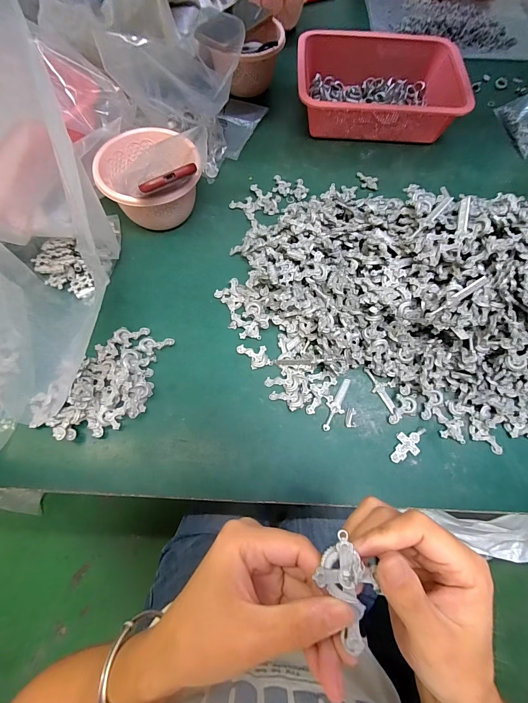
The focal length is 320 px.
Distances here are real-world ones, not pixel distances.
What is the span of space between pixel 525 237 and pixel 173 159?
48.4 cm

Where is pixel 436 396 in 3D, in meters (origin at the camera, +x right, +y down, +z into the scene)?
(0.225, 0.059, 0.420)

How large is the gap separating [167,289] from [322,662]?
44.5 centimetres

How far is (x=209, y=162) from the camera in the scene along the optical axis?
573mm

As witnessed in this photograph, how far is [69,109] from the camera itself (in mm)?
471

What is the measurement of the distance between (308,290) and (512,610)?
120.7 centimetres

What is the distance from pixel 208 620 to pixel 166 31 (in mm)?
836

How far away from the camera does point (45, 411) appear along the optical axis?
0.402 metres

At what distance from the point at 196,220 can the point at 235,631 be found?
0.534m

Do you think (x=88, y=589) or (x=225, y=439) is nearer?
(x=225, y=439)

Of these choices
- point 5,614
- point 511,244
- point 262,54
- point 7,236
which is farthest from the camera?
point 5,614

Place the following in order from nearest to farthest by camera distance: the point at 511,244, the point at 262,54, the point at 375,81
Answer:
1. the point at 511,244
2. the point at 262,54
3. the point at 375,81

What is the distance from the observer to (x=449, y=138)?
0.649 metres

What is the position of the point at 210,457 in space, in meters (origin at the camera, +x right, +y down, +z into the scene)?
(-0.065, 0.129, 0.392)

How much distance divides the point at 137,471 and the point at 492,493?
42.3 centimetres

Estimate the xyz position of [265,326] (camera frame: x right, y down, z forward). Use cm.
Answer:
(0.2, -3.5, 44.7)

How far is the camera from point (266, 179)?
576 millimetres

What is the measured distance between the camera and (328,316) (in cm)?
41.4

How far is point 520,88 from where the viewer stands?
0.706m

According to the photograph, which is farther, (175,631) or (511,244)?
(511,244)

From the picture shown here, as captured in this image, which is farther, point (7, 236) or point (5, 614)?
point (5, 614)

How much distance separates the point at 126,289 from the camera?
484mm

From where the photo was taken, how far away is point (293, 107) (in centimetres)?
64.0
